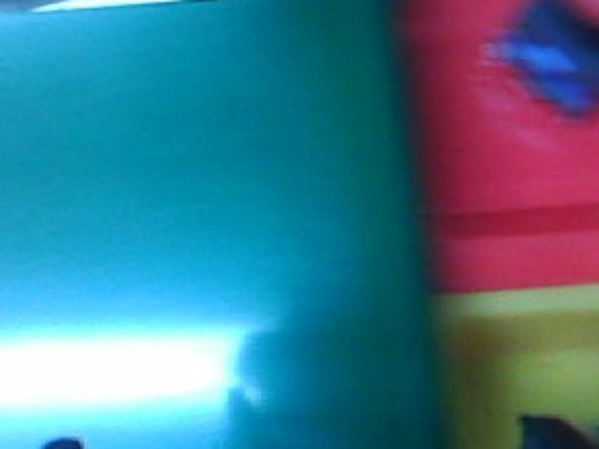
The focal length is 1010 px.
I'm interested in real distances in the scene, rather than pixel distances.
Going straight from pixel (372, 220) to pixel (556, 351) covers 9 centimetres.
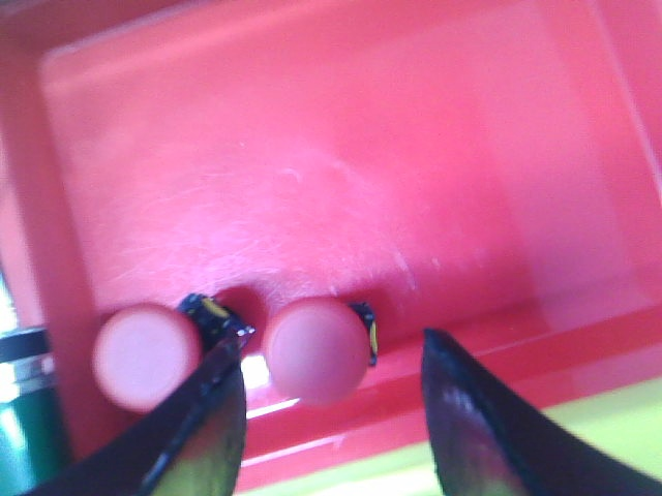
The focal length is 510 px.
Going straight from pixel (302, 400) to pixel (516, 463) covers 12 centimetres.
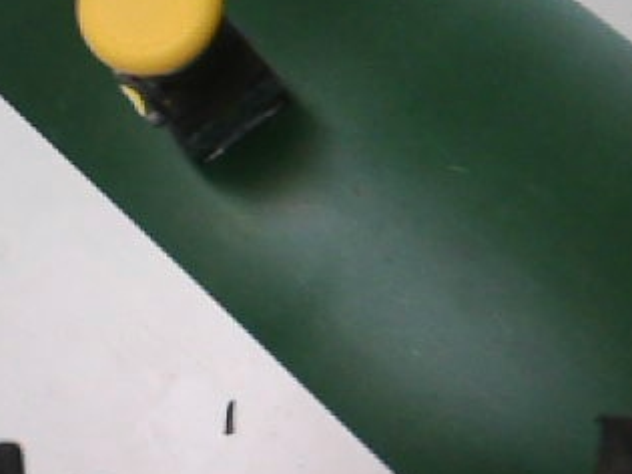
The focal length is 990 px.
Going straight from pixel (233, 402) to pixel (199, 280) covers 8 centimetres.
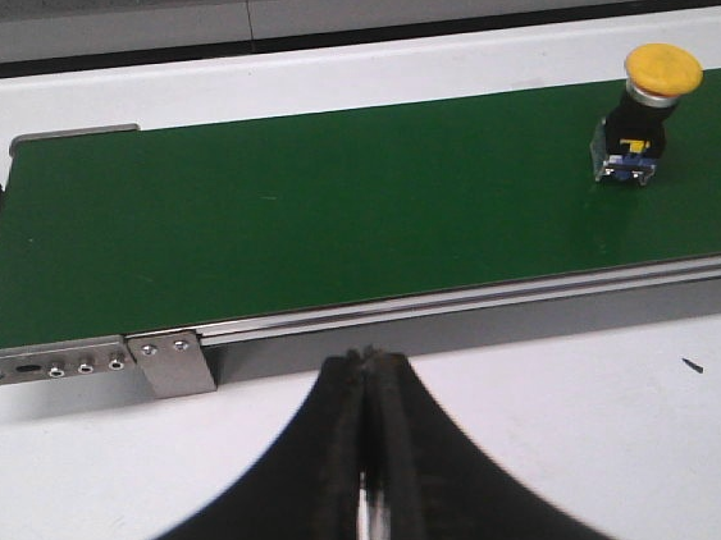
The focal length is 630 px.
Going straight from pixel (624, 204) to pixel (23, 452) covers 36 centimetres.
